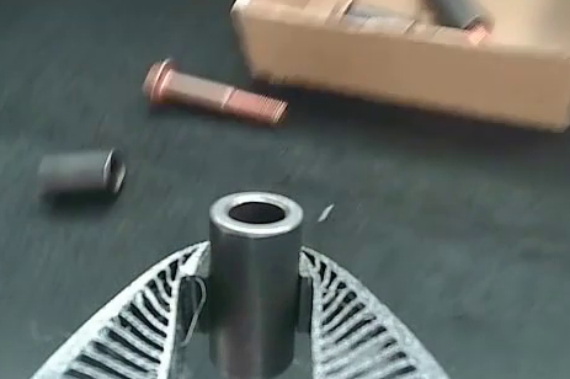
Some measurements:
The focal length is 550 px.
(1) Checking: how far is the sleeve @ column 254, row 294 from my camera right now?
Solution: around 11.5 centimetres
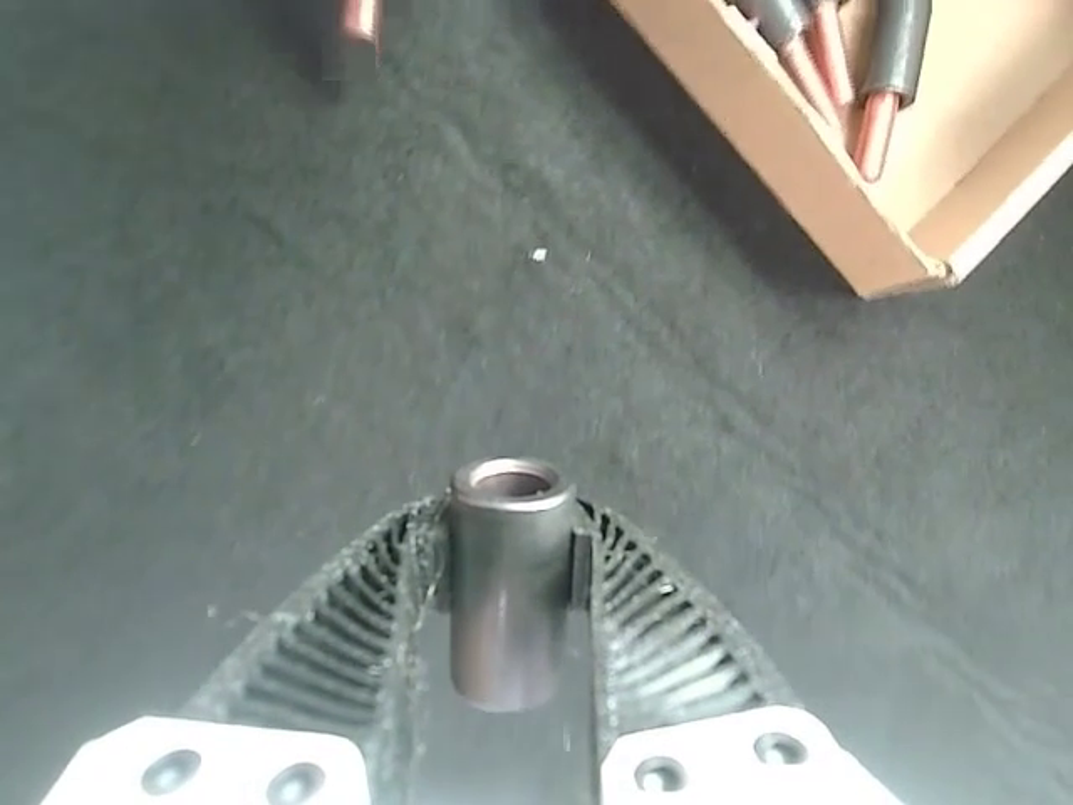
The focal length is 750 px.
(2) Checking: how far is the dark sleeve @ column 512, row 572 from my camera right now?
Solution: around 11.7 centimetres
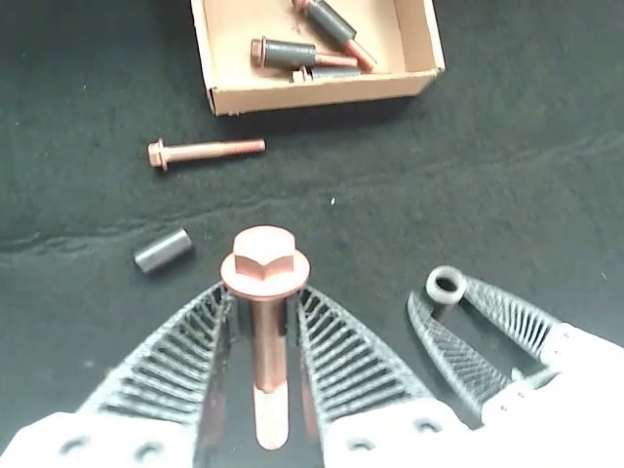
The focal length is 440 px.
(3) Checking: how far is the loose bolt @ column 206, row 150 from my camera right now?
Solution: around 29.0 centimetres
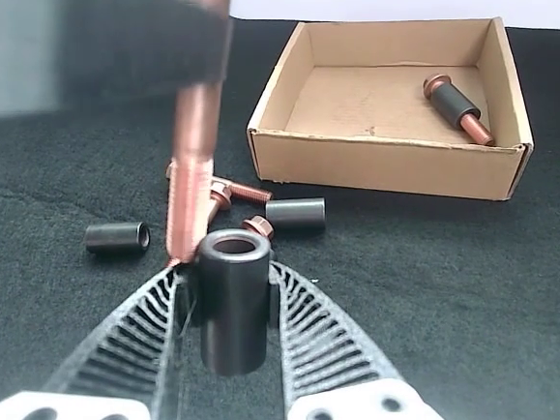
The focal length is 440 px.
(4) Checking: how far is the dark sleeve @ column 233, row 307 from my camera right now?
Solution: around 11.7 centimetres
